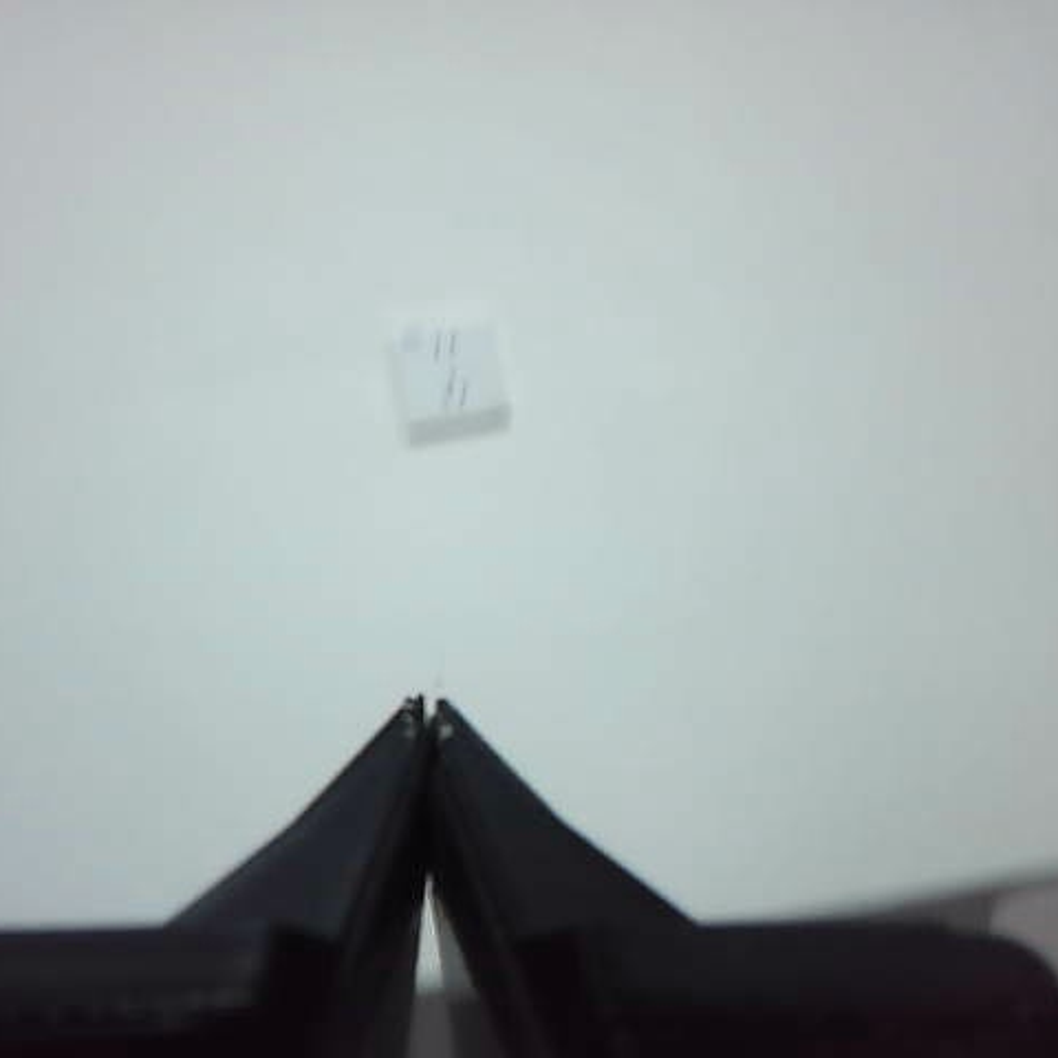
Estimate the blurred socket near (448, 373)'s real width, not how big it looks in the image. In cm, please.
9.1 cm.
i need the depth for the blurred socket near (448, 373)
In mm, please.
823 mm.
